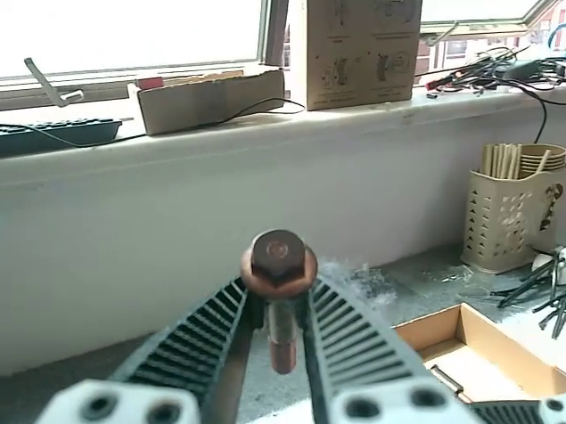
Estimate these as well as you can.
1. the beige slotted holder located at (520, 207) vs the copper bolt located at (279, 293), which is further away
the beige slotted holder
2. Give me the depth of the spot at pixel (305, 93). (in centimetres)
54.7 centimetres
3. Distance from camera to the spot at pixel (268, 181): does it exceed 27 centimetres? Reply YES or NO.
YES
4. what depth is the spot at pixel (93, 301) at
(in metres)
0.523 metres
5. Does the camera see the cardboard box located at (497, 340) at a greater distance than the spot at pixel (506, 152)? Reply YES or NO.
NO
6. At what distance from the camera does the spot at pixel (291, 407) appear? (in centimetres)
42.9 centimetres
